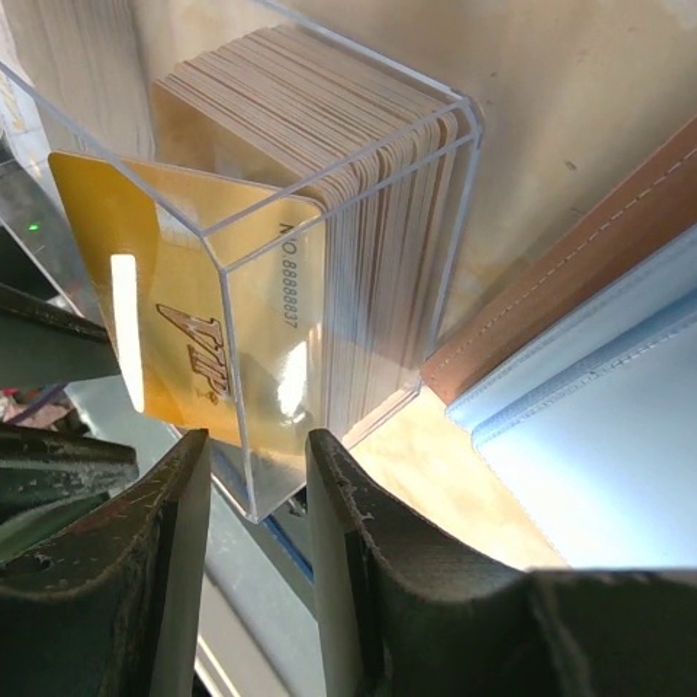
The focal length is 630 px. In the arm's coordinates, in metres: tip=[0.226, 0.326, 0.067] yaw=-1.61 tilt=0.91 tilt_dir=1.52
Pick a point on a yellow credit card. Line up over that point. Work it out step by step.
Yellow credit card: at (186, 349)
Going straight down, the gripper lands at: (258, 439)
Gap right in the image ≈ -0.020 m
Gap up in the image ≈ 0.018 m
Image right, in the arm's axes = (cos(yaw), sin(yaw)) = (cos(-1.61), sin(-1.61)) = (-0.039, -0.999)
Image up, in the arm's axes = (-sin(yaw), cos(yaw)) = (0.999, -0.039)
Move = gap right × image right + gap up × image up = -0.020 × (-0.039, -0.999) + 0.018 × (0.999, -0.039) = (0.019, 0.019) m
New position = tip + move = (0.226, 0.326) + (0.019, 0.019) = (0.245, 0.345) m
Length of the move = √(0.019² + 0.019²) = 0.027 m
Already lined up (within 0.02 m)? 0.027 ≥ 0.02, so no
